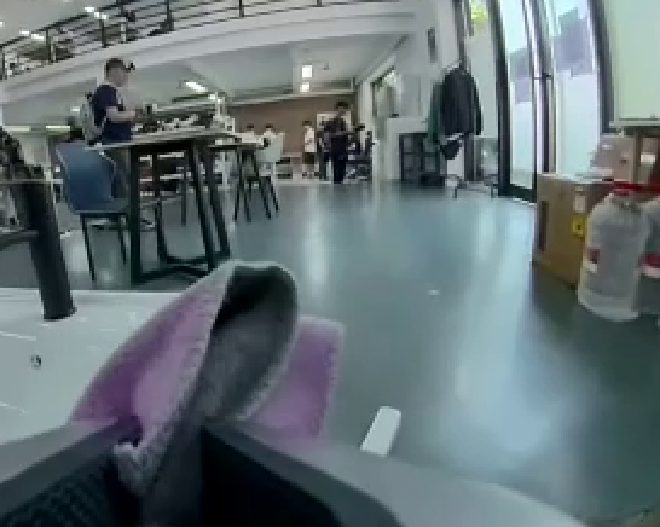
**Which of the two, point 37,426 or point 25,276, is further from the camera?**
point 25,276

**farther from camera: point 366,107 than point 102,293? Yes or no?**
yes

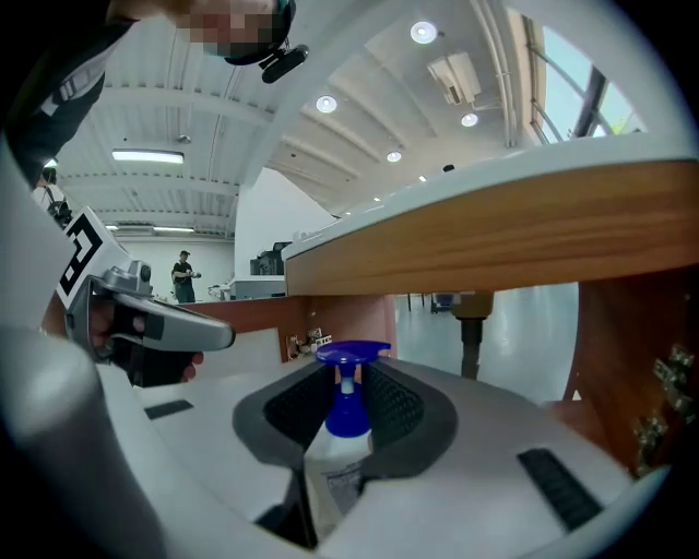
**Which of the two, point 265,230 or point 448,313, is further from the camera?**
point 265,230

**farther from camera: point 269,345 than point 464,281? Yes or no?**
yes

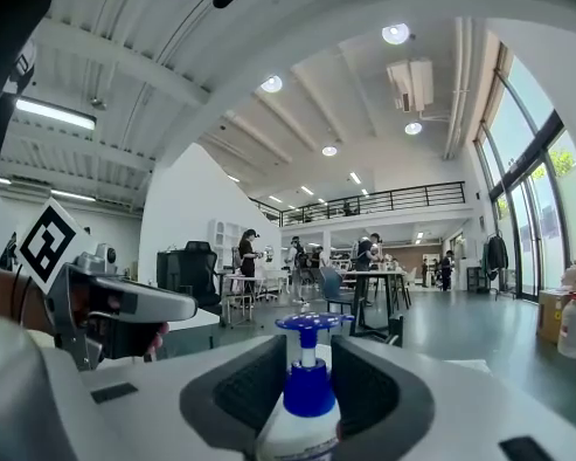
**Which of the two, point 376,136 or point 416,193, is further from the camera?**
point 376,136

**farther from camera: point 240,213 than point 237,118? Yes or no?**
no

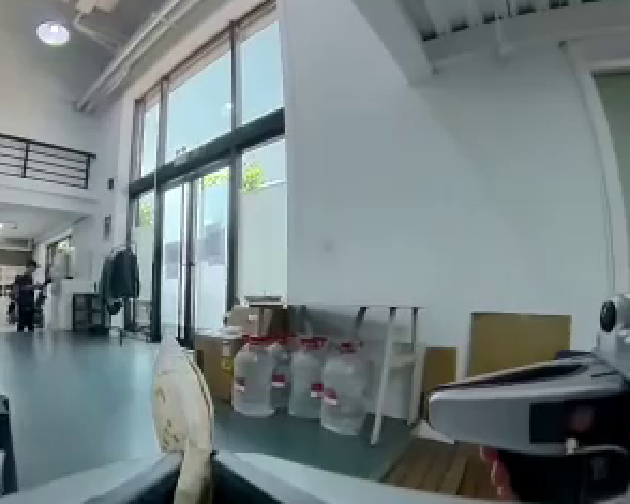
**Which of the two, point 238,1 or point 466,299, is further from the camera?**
point 238,1

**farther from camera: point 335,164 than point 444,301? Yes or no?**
yes

